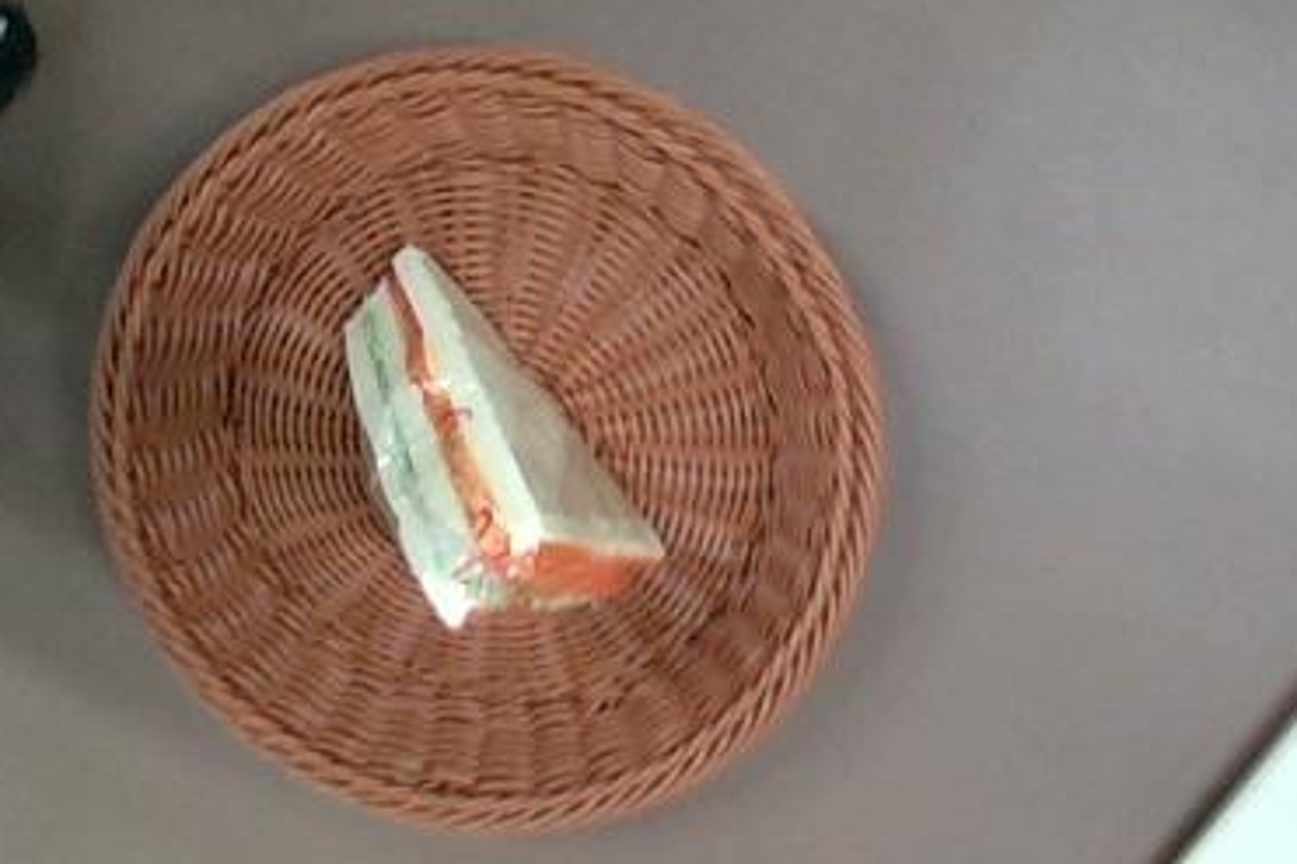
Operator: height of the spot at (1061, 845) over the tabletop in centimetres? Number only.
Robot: 0.0
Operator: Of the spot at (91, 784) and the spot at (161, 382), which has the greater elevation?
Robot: spot at (161, 382)
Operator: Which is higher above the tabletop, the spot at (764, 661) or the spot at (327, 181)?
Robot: spot at (764, 661)
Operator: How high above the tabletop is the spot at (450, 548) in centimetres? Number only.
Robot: 11.7
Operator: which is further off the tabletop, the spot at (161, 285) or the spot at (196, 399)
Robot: spot at (161, 285)
